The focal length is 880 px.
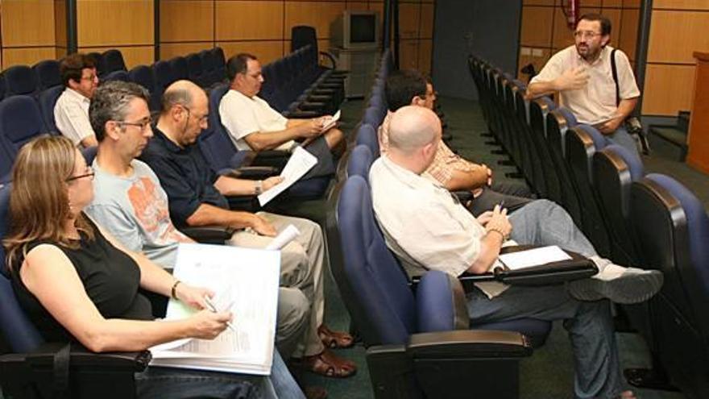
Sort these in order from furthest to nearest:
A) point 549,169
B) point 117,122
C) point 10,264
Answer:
point 549,169, point 117,122, point 10,264

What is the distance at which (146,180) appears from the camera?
3.14 metres

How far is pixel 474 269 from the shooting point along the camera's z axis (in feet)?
9.18

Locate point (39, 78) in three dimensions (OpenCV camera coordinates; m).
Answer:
(-2.43, -0.93, 6.76)

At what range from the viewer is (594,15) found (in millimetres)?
5629

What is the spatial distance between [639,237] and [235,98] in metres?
3.18

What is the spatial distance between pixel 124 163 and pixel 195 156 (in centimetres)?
74

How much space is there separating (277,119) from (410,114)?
3.09 meters

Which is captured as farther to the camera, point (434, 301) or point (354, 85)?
point (354, 85)

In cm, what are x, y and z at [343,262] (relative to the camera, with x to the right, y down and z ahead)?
(-3, 16, 220)

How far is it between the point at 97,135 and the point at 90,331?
42.1 inches

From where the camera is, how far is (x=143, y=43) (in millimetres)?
9750

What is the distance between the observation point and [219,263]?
103 inches

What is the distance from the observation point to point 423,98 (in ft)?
14.0

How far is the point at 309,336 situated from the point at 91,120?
3.69 feet

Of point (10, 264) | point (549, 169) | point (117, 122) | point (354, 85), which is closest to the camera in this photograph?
point (10, 264)

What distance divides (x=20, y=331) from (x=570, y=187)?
2.79 m

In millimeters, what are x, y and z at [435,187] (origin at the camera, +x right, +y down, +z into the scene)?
(275, -41, 2973)

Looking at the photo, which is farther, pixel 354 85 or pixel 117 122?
pixel 354 85

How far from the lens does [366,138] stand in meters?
3.61

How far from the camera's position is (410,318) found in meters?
2.48

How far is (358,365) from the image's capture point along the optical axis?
3.49m

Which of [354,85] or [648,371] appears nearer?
[648,371]
